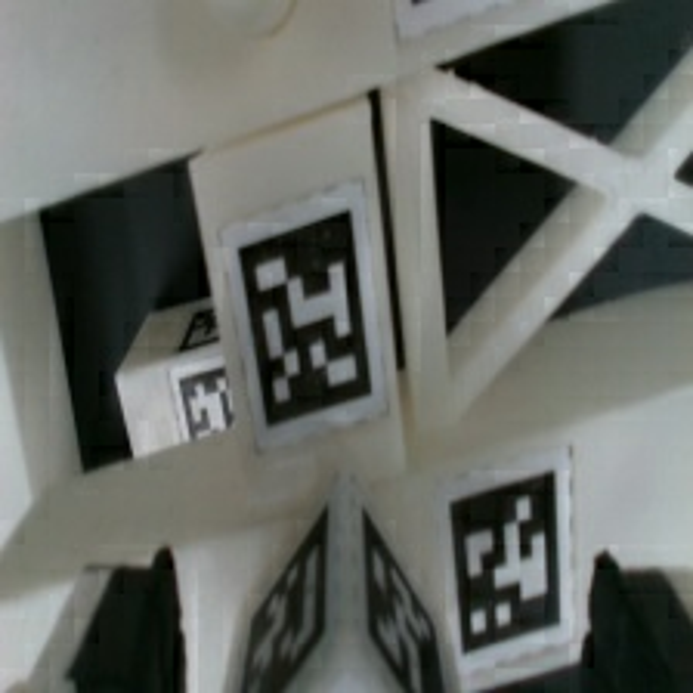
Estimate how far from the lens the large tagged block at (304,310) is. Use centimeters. 8.0
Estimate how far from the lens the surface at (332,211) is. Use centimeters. 7.7
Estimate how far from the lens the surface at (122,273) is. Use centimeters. 18.3
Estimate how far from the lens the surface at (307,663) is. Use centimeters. 6.4
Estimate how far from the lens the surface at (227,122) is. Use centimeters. 7.4
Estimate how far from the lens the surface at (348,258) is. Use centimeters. 7.9
